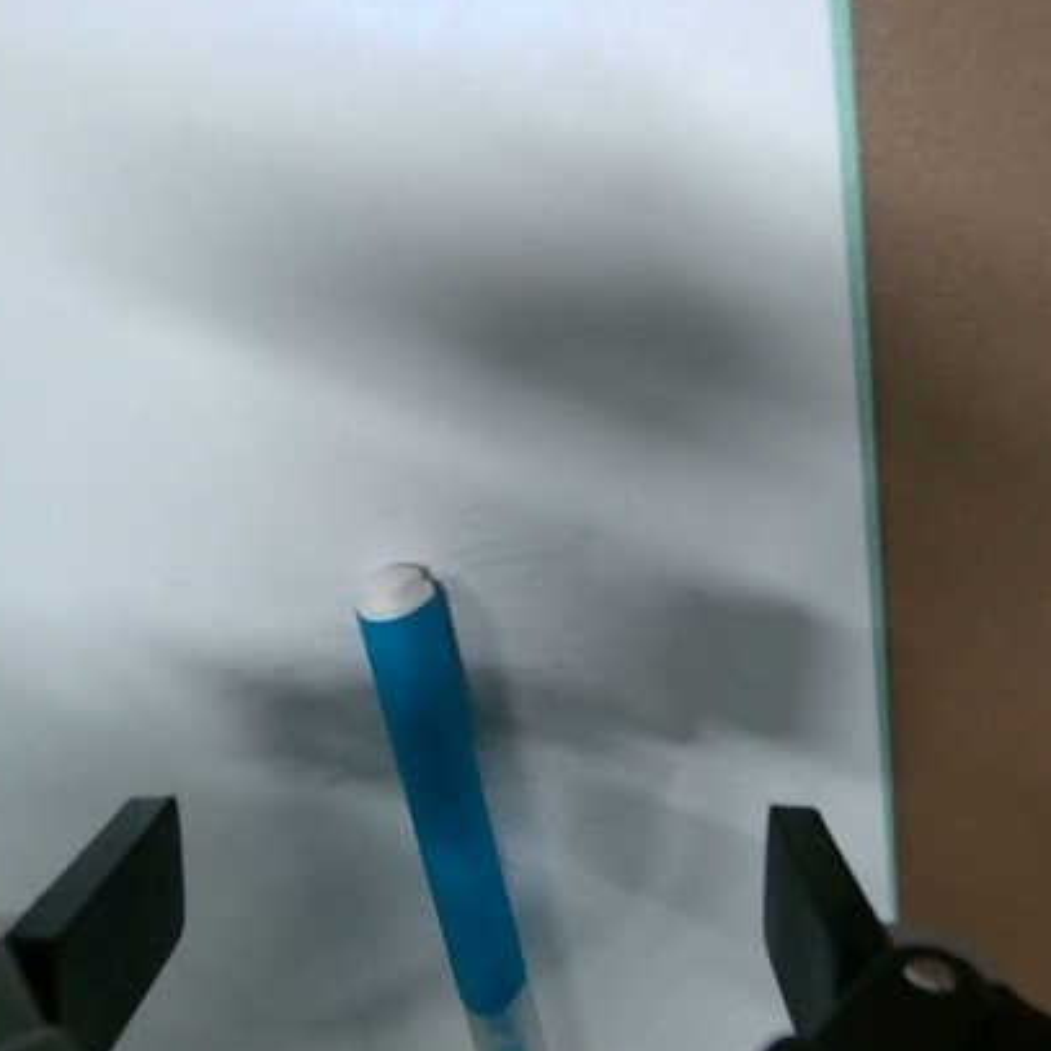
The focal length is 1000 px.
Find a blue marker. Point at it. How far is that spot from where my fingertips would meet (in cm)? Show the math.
Where the fingertips would meet: at (482, 830), depth ~ 16.4 cm
Blue marker: at (406, 631), depth ~ 18.6 cm
Forward = object depth - fingertip depth = 18.6 - 16.4 = 2.2 cm
Right of the fingertips ~ -1.6 cm
Down from the fingertips ~ -2.9 cm
Straight-line distance = sqrt(forward**2 + right**2 + down**2) = sqrt(2.2**2 + (-1.6)**2 + (-2.9)**2) = 4.0 cm
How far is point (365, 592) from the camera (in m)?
0.193
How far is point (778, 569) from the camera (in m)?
0.191
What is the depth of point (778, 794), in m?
0.205
